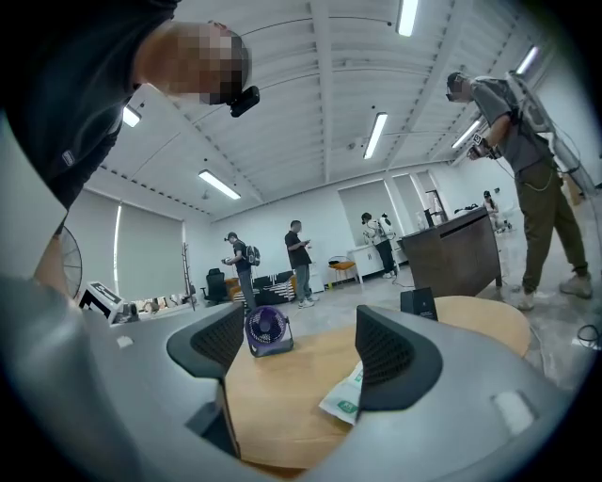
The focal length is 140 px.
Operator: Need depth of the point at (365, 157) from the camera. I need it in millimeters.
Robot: 2661 mm
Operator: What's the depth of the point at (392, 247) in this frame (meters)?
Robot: 3.022 m
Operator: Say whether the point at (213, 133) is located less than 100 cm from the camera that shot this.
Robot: no
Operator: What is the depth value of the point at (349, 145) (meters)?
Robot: 2.243 m
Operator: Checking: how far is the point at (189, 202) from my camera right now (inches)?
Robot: 125.0 in
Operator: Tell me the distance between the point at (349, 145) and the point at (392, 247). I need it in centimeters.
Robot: 243.1 cm
